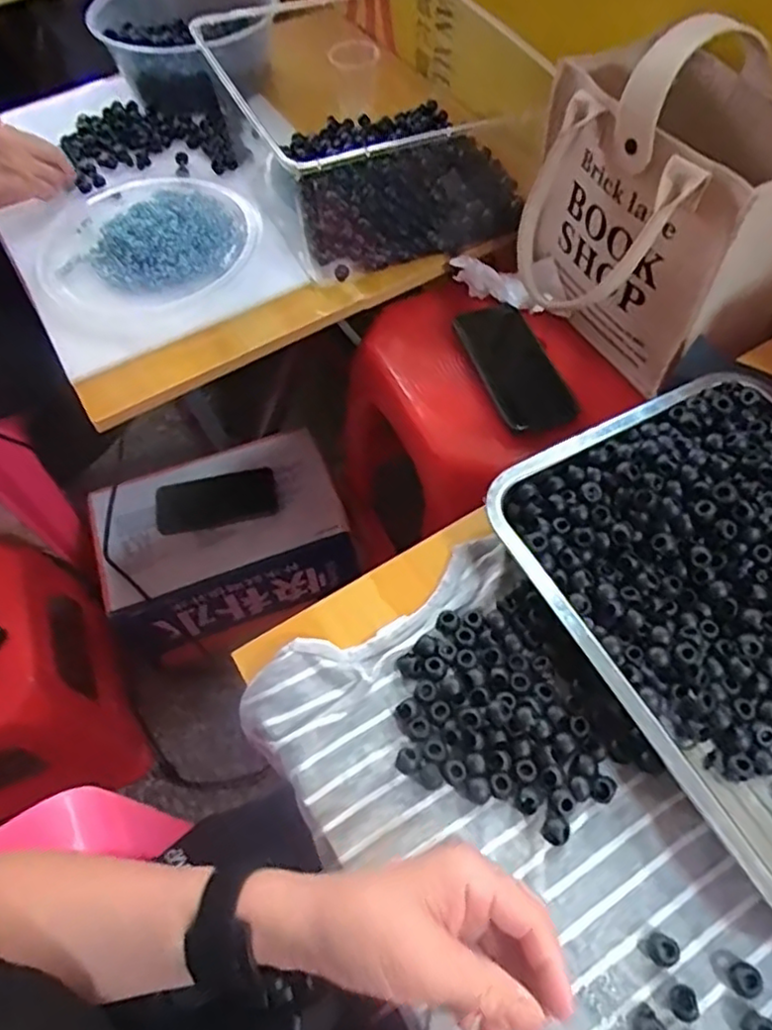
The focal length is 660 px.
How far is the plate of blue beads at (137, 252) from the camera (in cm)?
72.2
